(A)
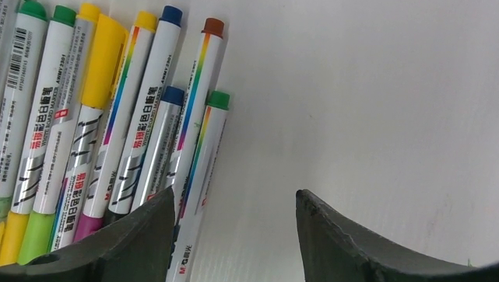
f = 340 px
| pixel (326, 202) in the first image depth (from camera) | 6.7 inches |
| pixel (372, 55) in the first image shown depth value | 6.6 inches |
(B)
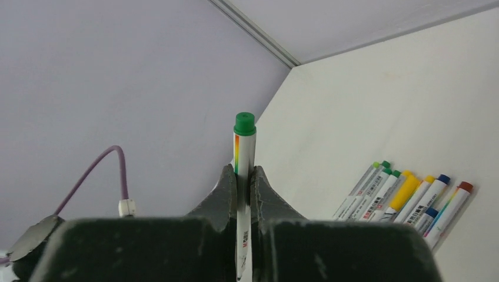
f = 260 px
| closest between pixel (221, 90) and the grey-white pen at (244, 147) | The grey-white pen at (244, 147) |
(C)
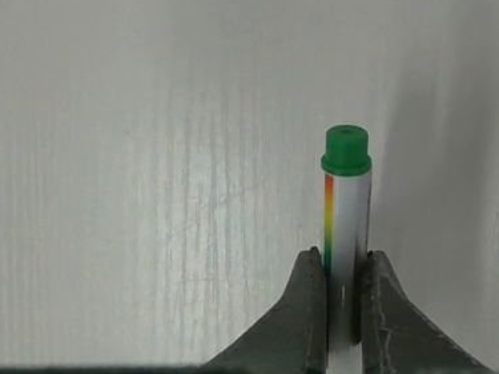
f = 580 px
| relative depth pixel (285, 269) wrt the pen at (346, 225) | 1.8 inches |
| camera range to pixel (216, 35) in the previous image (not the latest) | 31.0 inches |
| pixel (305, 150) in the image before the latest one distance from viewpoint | 19.5 inches |
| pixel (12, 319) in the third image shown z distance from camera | 7.7 inches |
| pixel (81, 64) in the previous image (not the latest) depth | 27.3 inches |
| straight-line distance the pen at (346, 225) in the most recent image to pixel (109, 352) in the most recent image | 4.0 inches |
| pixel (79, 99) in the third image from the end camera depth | 6.1 inches |
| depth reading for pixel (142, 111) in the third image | 6.7 inches |
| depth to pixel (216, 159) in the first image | 6.6 inches |
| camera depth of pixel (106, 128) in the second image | 28.9 inches |
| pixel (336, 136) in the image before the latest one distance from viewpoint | 17.3 inches |
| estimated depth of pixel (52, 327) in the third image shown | 7.5 inches |
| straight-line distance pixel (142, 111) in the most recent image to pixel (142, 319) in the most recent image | 2.5 inches |
